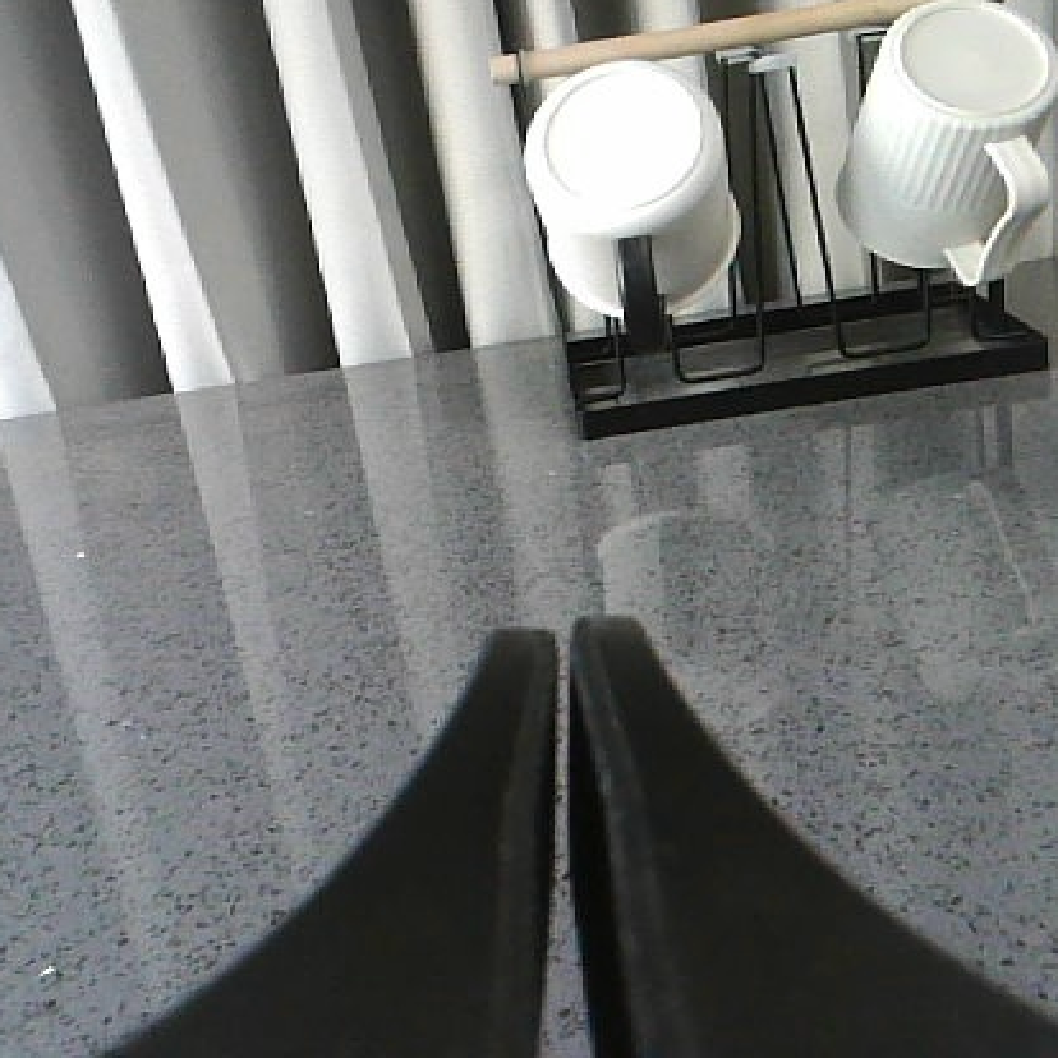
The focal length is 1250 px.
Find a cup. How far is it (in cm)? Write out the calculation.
Position in the image: (944, 182)
Edge pixels: (919, 267), (999, 6)
Apparent size = √((999 - 919)² + (267 - 6)²) = 273 px
Real size ≈ 11.7 cm
Depth = focal length · real size / apparent size = 1250 · 11.7 / 273 = 53.6 cm
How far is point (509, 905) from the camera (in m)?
0.07
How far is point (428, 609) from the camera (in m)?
0.45
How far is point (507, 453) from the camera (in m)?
0.59
